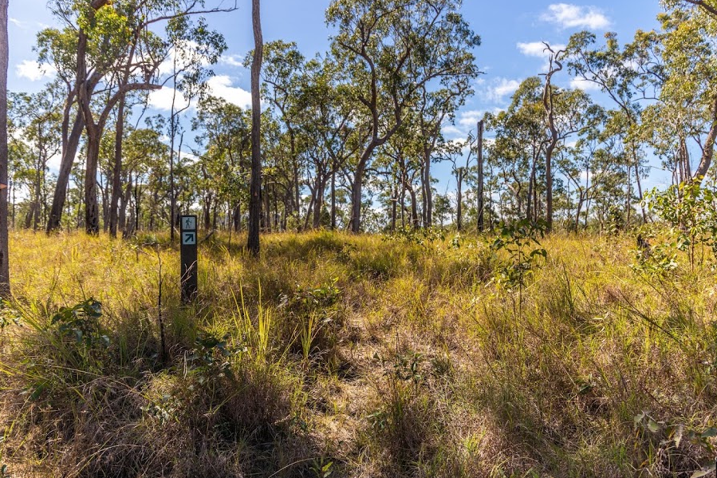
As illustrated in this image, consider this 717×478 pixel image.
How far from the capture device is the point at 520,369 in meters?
2.31

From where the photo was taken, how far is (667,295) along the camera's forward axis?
9.18ft

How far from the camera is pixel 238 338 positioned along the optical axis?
2.68m

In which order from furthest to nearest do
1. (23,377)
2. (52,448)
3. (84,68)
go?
(84,68) > (23,377) > (52,448)

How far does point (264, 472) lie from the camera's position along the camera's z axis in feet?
6.39

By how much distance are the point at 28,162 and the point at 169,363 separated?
34395 mm

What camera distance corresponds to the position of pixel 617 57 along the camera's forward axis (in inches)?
733

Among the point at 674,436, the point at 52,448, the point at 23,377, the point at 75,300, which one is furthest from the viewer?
the point at 75,300

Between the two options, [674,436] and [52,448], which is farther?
[52,448]

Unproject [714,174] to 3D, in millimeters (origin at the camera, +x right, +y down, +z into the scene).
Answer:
(3191, -578, 2923)

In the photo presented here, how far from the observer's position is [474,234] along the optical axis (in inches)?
360

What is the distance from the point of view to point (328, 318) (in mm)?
3143

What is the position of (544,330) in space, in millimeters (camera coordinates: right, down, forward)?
(1464, 721, 2617)

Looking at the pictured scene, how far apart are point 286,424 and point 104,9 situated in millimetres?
9148

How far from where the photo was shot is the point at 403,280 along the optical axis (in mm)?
4647

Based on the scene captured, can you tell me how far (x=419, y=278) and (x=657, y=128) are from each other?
13.4 meters

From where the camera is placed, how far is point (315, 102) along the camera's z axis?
17534mm

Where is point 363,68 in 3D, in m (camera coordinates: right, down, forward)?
(0.24, -7.62, 15.21)

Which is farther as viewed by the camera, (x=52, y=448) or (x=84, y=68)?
(x=84, y=68)

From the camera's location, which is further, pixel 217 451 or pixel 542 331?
pixel 542 331

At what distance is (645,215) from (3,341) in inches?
271

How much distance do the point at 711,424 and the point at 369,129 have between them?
19.9m

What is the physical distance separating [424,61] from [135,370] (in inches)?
620
